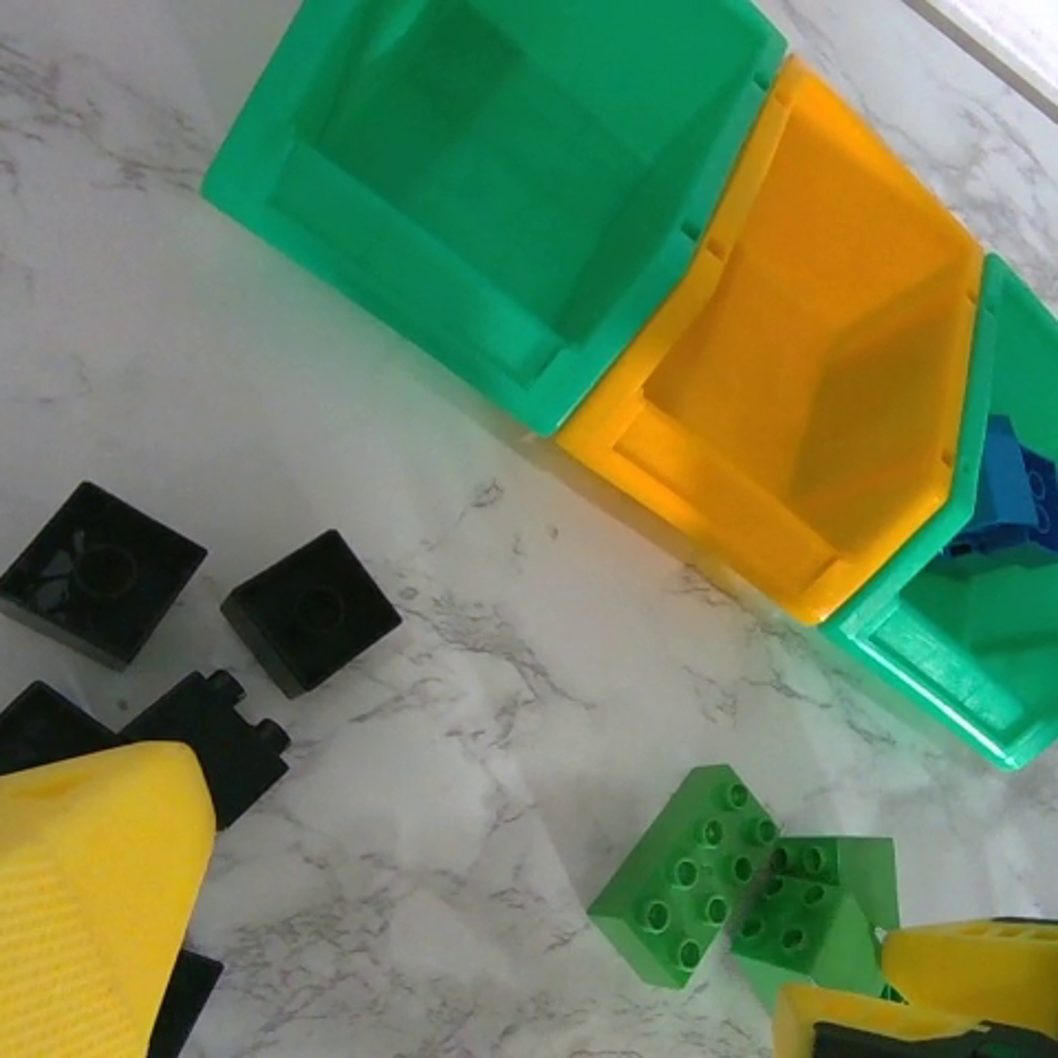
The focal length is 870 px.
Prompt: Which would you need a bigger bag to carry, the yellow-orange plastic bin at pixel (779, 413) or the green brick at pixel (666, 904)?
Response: the yellow-orange plastic bin

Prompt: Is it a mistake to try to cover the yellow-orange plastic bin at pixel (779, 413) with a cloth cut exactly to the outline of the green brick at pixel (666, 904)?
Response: yes

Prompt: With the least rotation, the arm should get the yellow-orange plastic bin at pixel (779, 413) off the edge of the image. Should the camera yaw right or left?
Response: left

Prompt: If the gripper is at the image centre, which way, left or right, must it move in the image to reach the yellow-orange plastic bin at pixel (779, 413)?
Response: right

